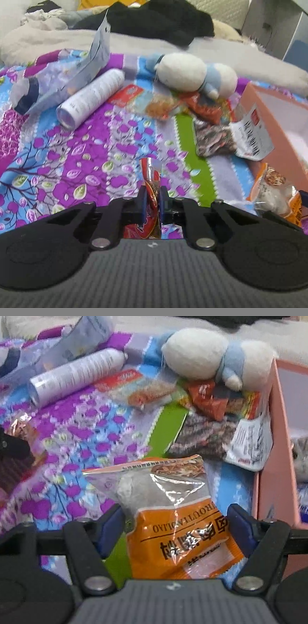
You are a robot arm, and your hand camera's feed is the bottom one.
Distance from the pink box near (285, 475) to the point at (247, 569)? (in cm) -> 14.5cm.
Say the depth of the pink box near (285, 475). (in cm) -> 18.5cm.
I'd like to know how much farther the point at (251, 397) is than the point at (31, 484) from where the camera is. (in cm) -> 12.3cm.
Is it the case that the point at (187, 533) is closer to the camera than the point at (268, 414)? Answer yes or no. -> Yes.
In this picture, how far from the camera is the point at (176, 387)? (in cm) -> 46.6cm.
